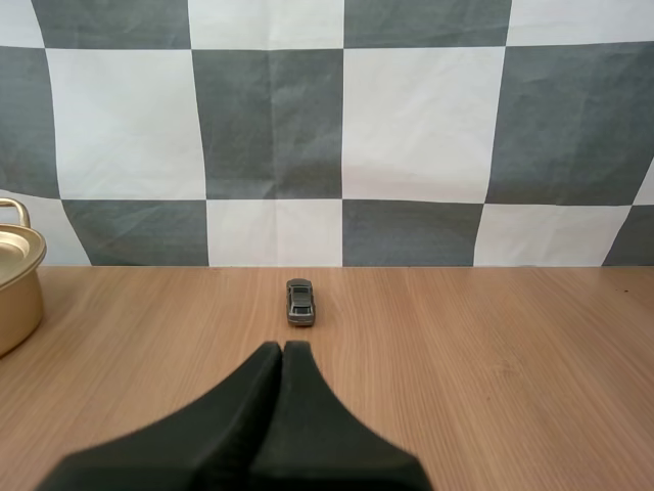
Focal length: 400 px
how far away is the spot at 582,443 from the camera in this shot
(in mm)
267 millimeters

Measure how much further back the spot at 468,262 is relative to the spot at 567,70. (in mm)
97 millimeters

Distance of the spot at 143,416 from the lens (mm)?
277 millimeters

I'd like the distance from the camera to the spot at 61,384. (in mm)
301 millimeters

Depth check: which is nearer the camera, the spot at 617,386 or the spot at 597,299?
the spot at 617,386

